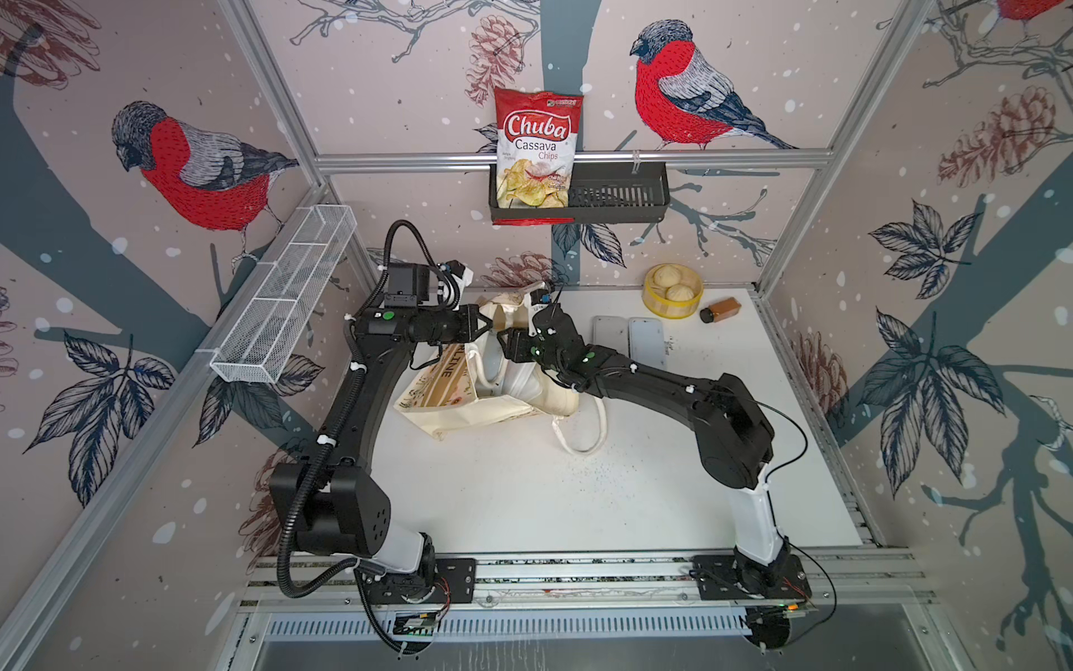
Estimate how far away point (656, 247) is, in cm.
117.9
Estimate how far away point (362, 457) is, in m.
0.50
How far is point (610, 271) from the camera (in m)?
1.23
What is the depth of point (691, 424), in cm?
51.7
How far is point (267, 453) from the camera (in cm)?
81.5
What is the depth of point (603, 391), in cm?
66.1
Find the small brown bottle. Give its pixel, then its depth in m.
(729, 308), 1.147 m
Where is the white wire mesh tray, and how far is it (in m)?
(257, 348), 0.708 m
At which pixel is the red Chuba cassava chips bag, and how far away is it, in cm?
(539, 132), 84.5 cm
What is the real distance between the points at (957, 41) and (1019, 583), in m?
0.84
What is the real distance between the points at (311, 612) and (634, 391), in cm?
69.6
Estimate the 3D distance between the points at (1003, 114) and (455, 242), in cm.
108.2
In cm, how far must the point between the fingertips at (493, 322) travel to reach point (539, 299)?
10.1
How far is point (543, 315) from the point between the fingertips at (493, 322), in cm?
12.5
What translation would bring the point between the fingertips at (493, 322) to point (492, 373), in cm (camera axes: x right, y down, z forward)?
-1.4, 11.1, 8.6
